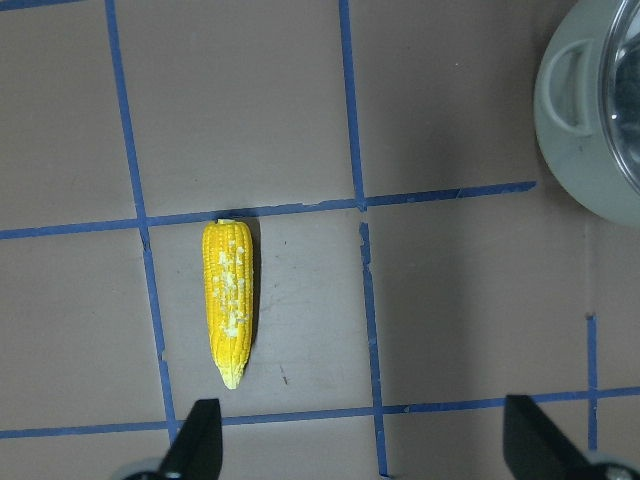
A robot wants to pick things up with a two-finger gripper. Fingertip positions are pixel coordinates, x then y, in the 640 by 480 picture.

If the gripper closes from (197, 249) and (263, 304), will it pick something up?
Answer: Yes

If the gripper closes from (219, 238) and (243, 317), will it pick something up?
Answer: No

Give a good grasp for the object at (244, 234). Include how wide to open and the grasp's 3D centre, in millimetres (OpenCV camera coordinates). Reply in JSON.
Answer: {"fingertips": [[201, 305], [264, 305]], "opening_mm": 68, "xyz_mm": [-96, 68, 497]}

